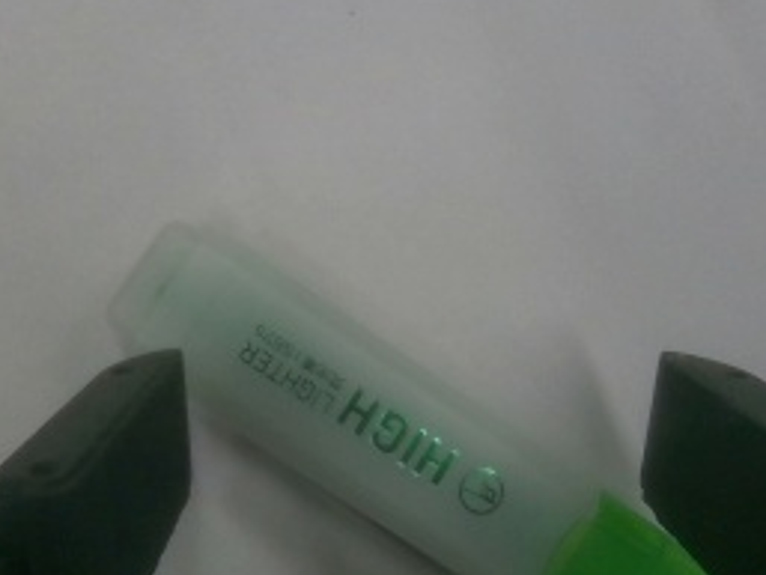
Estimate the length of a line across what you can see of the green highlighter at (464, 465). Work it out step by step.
Physical size ≈ 2.3 cm
Edges: (415, 543), (493, 419)
Size in the image = √((493 − 415)² + (543 − 419)²) = 146 px
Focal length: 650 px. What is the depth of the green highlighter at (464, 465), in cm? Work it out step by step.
Distance = focal length × physical size ÷ size in the image = 650 × 2.3 ÷ 146 = 10.2 cm
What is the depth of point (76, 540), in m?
0.06
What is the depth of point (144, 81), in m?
0.12
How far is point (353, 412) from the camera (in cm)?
10.0
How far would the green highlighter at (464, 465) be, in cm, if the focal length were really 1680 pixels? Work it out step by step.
Distance = focal length × physical size ÷ size in the image = 1680 × 2.3 ÷ 146 = 26.5 cm
